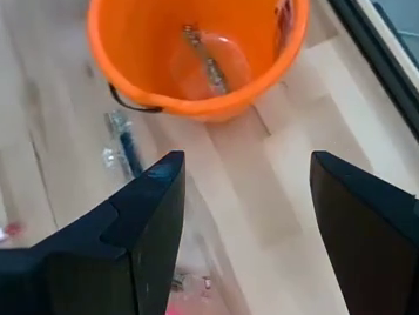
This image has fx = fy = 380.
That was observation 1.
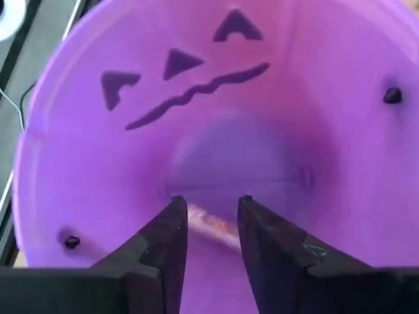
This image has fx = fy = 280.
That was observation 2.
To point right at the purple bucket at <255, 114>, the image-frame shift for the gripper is up.
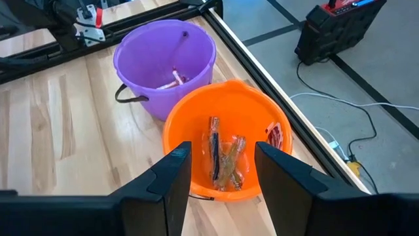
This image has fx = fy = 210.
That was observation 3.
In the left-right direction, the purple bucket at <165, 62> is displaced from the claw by 107 millimeters to the left.
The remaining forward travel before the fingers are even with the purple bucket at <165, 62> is 388 millimeters.
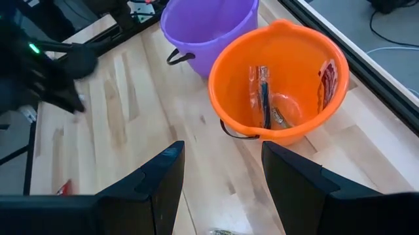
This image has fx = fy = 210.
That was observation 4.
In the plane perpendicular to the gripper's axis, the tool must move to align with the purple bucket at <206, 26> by 17 millimeters to the left and 77 millimeters up.
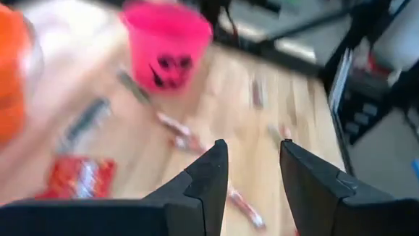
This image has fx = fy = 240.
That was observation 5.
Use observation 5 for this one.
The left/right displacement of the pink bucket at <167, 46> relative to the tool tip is 112 millimeters to the left.
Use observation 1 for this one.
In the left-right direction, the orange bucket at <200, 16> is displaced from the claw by 33 millimeters to the left.
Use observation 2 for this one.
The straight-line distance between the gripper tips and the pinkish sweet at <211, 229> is 115 millimeters.
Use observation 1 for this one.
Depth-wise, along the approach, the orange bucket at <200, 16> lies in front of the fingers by 302 millimeters.
